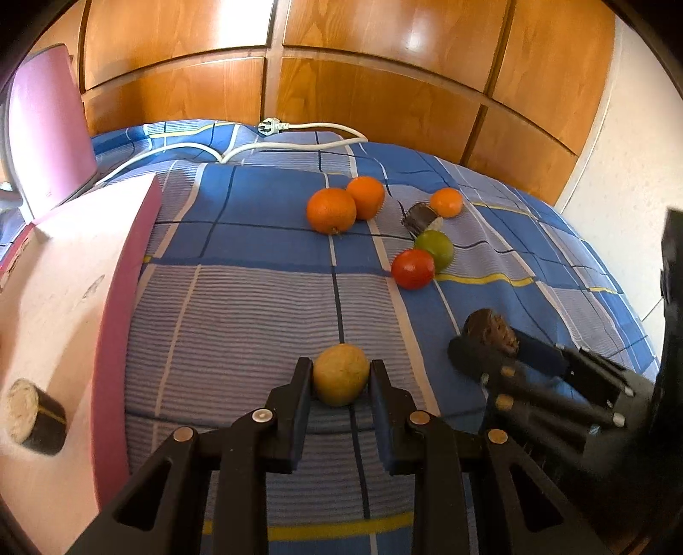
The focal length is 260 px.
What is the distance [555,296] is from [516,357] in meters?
0.140

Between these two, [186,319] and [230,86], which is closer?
[186,319]

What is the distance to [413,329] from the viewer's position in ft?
0.512

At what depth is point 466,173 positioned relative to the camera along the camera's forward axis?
39.1cm

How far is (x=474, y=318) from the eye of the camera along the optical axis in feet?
0.466

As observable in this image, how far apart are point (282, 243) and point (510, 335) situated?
0.169 m

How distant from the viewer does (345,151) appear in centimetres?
30.6

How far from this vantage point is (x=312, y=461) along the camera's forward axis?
9.5cm

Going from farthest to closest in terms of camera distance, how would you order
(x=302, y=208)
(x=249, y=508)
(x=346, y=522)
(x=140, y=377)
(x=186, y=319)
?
1. (x=302, y=208)
2. (x=186, y=319)
3. (x=140, y=377)
4. (x=346, y=522)
5. (x=249, y=508)

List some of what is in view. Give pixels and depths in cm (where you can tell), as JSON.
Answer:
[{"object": "blue plaid bedcover", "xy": [239, 324], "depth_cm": 13.6}, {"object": "smaller orange", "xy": [446, 201], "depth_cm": 25.3}, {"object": "small round yellow-tan fruit", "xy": [340, 375], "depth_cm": 10.6}, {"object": "pink-edged white box", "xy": [63, 307]}]

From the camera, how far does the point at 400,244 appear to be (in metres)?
0.215

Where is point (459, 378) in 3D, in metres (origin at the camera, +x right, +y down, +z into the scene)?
(0.069, 0.047, 0.135)

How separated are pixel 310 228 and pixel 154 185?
146 mm

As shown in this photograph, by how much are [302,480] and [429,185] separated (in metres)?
0.339

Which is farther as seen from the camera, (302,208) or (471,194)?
(471,194)

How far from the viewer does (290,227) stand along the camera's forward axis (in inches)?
7.99

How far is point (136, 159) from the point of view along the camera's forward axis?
0.808 feet

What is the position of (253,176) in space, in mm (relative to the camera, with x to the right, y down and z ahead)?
(-86, -122, 234)
